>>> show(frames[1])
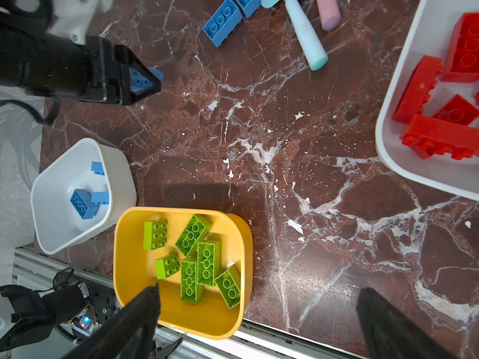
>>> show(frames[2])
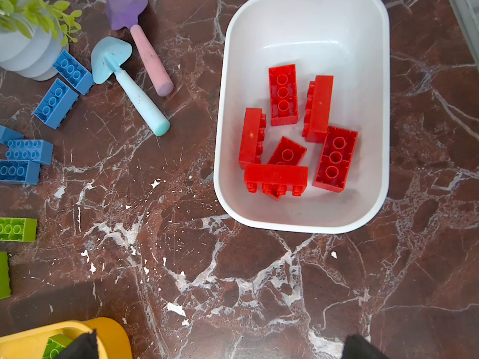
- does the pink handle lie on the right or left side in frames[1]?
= right
